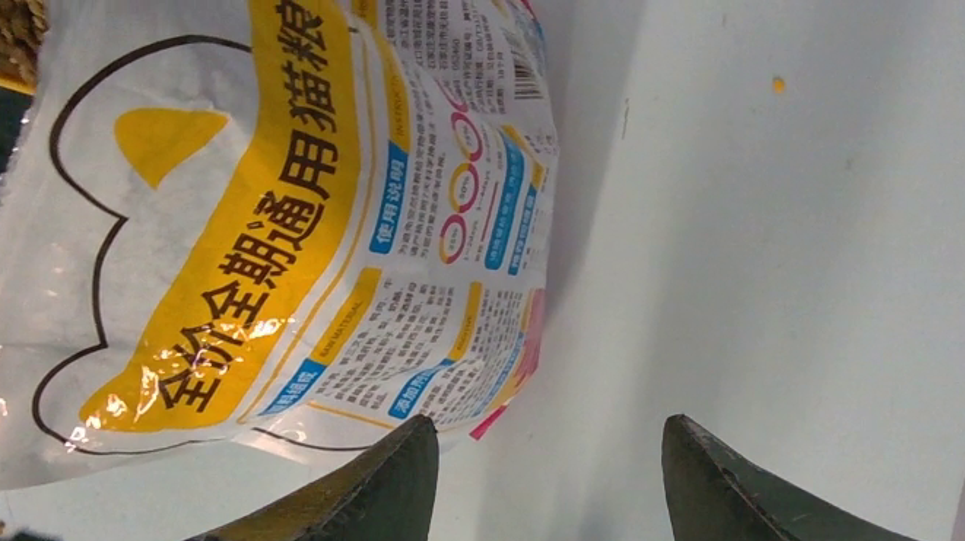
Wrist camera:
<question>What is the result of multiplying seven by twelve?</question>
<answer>Seven multiplied by twelve is eighty-four.</answer>
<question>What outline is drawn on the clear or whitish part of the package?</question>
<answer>A thick black curved outline is drawn around that part of the package.</answer>
<question>How far to the side of the end effector does the barcode located at (x=527, y=80) lie? Answer in m. Roughly is fine.</question>
<answer>0.01 left</answer>
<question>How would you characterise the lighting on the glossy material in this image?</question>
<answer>Bright, with small shiny reflections.</answer>
<question>Need depth of the barcode located at (x=527, y=80) from the camera. Answer in m. Roughly is fine. Just the number.</question>
<answer>0.29</answer>
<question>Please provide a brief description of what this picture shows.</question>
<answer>A glossy plastic package printed with Chinese text lies on a pale surface, with two dark gripper fingers visible at the bottom edge.</answer>
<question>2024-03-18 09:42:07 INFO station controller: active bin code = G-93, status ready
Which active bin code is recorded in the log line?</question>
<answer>The recorded active bin code is G-93.</answer>
